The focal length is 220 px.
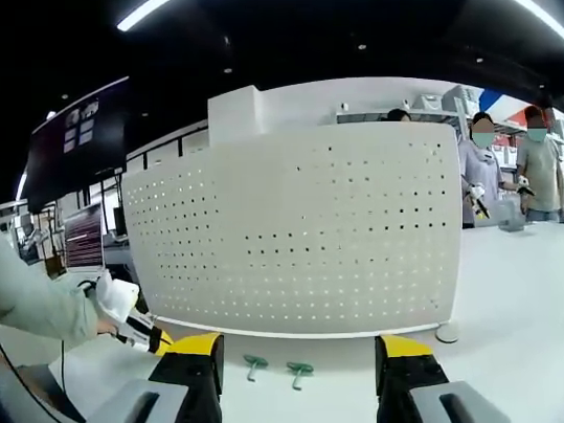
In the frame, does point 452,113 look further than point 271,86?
No

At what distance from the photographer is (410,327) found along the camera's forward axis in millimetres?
319

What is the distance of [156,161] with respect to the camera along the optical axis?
4.08 metres

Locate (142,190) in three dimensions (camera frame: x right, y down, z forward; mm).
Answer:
(-314, -56, 429)

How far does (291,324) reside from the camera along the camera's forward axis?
374mm

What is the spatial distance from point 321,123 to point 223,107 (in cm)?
138.0

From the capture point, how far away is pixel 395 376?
5.7cm

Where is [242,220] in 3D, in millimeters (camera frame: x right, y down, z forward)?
(-67, 14, 372)

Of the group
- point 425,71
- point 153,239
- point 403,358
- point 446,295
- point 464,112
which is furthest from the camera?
point 425,71

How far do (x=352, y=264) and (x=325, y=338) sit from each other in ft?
0.51

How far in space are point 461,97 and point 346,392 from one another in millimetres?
3018

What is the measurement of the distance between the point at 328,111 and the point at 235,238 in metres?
2.78

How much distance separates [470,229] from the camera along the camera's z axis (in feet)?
3.04

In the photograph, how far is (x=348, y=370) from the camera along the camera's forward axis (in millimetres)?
263

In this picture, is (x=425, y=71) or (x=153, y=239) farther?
(x=425, y=71)

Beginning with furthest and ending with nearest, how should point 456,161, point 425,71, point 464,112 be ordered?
point 425,71 → point 464,112 → point 456,161

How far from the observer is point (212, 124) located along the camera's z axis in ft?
9.46

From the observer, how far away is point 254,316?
391 millimetres

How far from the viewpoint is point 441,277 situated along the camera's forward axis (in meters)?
0.30

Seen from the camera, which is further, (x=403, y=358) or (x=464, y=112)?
(x=464, y=112)

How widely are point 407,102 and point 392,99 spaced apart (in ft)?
2.06

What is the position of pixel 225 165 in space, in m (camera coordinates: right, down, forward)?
(-0.097, -0.079, 0.368)

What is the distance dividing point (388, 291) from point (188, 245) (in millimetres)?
380
